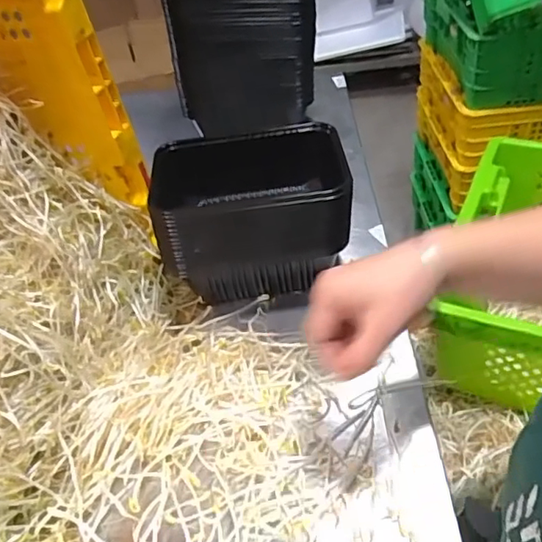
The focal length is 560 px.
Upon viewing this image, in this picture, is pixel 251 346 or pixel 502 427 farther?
pixel 502 427

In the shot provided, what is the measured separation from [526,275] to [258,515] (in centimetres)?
25.5

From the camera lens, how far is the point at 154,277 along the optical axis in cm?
61.4

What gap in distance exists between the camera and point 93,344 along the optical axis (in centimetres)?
50.7

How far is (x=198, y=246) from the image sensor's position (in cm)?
50.4

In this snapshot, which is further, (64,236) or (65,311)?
(64,236)

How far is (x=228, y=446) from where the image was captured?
460 mm

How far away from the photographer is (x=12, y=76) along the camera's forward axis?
0.54m

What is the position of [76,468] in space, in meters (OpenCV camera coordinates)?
(-0.155, 0.157, 0.454)

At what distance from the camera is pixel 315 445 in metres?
0.45

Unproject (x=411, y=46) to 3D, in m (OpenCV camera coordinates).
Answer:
(0.627, -1.000, 2.467)

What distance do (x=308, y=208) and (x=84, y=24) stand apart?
0.26 meters

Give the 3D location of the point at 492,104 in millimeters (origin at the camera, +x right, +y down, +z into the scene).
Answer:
(406, -305, 1011)

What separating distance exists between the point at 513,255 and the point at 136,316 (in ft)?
1.19

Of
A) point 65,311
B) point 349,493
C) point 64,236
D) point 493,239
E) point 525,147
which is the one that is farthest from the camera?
point 525,147

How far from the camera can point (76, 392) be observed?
0.48 m

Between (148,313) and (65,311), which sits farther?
(148,313)

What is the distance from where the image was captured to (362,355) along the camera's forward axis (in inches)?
13.90

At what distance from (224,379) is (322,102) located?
522 millimetres

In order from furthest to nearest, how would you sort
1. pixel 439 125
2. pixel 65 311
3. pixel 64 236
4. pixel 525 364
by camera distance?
pixel 439 125 → pixel 525 364 → pixel 64 236 → pixel 65 311

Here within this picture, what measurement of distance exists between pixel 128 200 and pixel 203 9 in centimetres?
25.2

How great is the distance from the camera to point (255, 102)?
0.76 m

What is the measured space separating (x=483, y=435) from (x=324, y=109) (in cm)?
50.5
